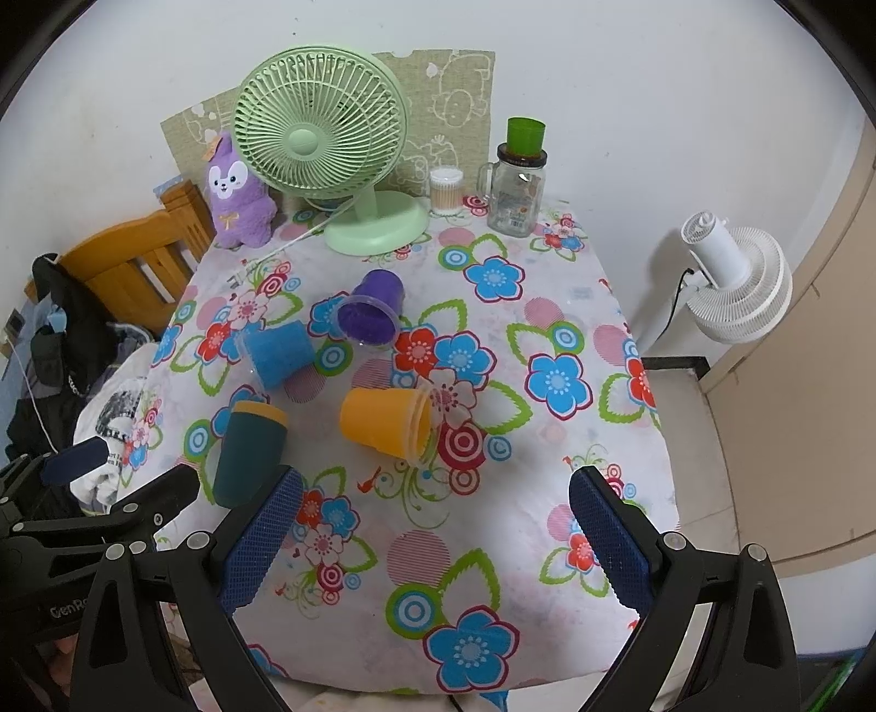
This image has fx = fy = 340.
Which object, the purple cup @ (x=363, y=320) or the cotton swab jar @ (x=445, y=179), has more distance to the camera? Reply in plain English.
Of the purple cup @ (x=363, y=320) and the cotton swab jar @ (x=445, y=179), the one farther from the camera is the cotton swab jar.
In the real world, how wide is the orange cup @ (x=390, y=421)? Roughly is fine. Reply in plain English.
Side to side, the width of the orange cup @ (x=390, y=421) is about 6 cm.
Give me a length estimate for the orange cup @ (x=390, y=421). Roughly is fine. Reply in plain English.
Taking its longest dimension, the orange cup @ (x=390, y=421) measures about 9 cm.
